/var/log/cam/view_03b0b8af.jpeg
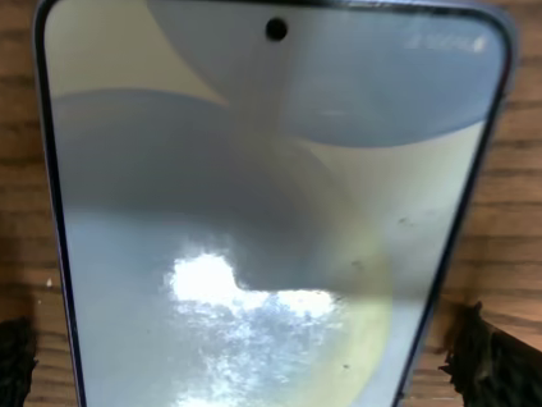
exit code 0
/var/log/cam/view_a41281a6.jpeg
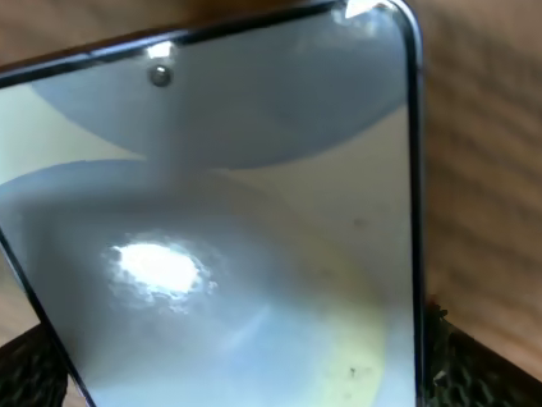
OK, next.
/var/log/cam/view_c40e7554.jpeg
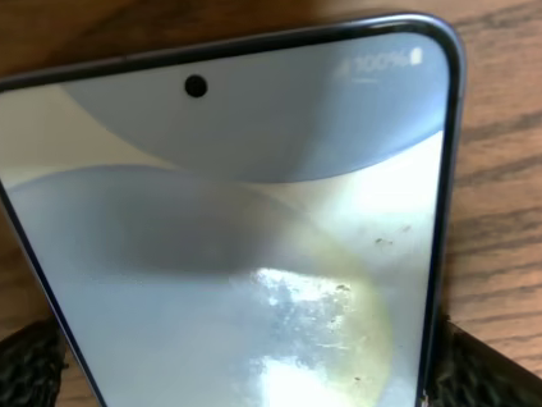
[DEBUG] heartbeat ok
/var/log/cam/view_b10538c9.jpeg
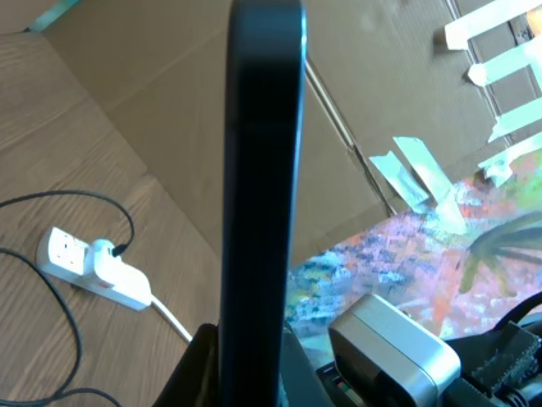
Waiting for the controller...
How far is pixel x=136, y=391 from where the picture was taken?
about 56.7 centimetres
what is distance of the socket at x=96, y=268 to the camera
about 54.3 centimetres
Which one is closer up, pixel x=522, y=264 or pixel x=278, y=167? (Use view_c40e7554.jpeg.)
pixel x=278, y=167
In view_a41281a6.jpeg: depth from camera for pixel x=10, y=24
about 6.2 centimetres
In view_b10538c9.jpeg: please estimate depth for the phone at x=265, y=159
about 5.5 centimetres
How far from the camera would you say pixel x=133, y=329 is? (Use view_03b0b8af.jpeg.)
about 9.0 centimetres
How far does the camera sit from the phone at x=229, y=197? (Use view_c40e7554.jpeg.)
about 7.2 centimetres
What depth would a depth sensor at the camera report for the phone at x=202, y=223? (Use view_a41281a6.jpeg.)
about 7.3 centimetres
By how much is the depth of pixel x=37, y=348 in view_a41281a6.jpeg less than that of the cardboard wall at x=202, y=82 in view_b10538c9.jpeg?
82.8 centimetres
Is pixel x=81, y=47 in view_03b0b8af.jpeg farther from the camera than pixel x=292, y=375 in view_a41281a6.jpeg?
no
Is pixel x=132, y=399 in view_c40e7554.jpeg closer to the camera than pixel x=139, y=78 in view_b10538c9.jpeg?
yes
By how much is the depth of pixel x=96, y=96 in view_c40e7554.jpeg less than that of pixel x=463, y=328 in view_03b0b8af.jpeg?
3.4 centimetres
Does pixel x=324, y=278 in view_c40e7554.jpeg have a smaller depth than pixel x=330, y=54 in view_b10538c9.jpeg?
yes
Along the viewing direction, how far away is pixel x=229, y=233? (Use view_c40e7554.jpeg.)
about 7.5 centimetres
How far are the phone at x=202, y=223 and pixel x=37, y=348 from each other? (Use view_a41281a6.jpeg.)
about 4.0 centimetres
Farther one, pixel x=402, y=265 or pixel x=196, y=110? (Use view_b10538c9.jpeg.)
pixel x=402, y=265
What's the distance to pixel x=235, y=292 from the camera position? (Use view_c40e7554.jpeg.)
about 8.2 centimetres
